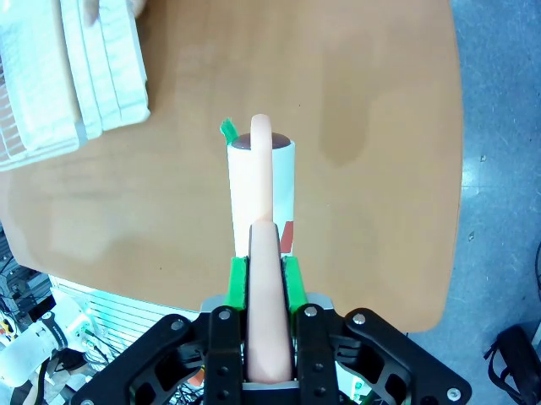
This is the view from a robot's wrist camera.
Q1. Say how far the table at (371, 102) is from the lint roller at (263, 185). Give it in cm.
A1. About 22.0 centimetres

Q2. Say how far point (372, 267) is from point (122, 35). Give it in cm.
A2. About 44.9 centimetres

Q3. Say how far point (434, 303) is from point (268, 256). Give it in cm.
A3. About 35.5 centimetres

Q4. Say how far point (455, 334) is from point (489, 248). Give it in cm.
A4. About 51.1 centimetres

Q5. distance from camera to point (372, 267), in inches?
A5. About 15.6 inches

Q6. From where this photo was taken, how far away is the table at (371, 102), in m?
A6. About 0.329 metres

